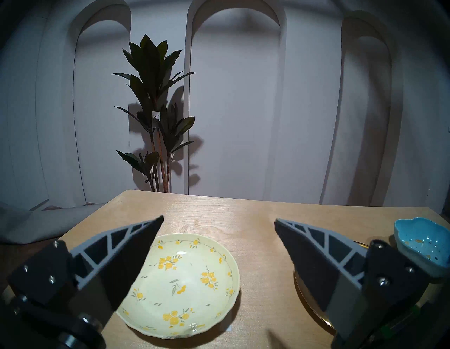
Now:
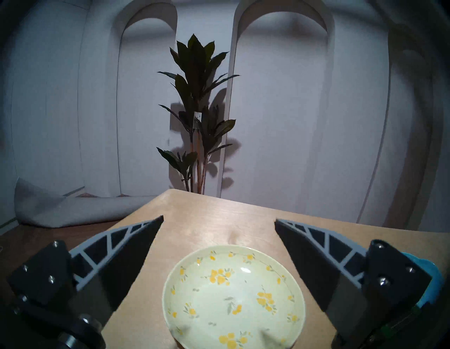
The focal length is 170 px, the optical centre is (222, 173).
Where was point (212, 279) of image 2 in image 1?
[160, 266]
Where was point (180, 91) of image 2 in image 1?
[136, 92]
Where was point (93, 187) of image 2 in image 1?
[57, 199]
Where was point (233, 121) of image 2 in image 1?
[193, 118]
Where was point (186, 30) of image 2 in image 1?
[139, 31]
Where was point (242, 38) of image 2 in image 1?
[197, 36]
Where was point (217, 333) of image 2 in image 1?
[161, 311]
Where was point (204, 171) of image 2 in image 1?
[168, 170]
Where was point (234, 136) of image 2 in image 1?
[196, 132]
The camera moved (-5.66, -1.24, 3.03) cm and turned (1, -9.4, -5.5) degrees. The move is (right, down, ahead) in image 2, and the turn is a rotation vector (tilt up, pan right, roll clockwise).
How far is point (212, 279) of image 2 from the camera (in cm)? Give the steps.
In image 1: (160, 266)
Lens distortion: too large to triangulate
Estimated depth ≈ 25.0 cm
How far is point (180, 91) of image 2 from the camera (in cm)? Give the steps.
In image 1: (136, 92)
Lens distortion: too large to triangulate
Estimated depth ≈ 117.3 cm
